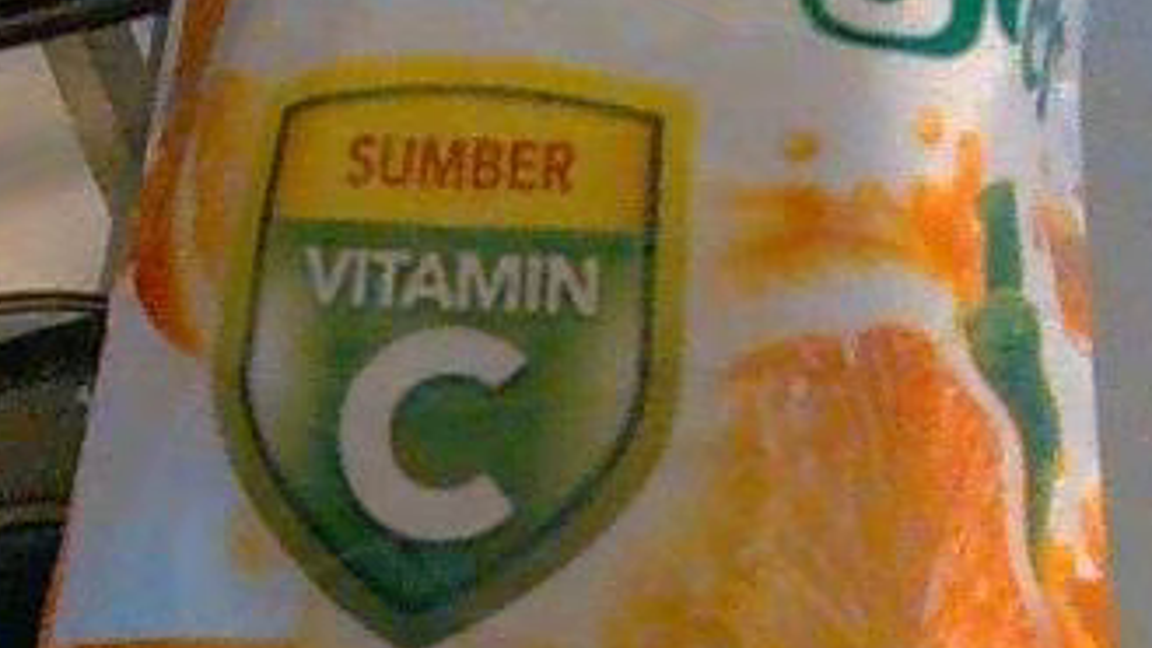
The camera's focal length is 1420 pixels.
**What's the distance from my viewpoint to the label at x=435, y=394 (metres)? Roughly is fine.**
0.06 metres.

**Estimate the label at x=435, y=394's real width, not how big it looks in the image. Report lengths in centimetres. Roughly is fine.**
2 centimetres.

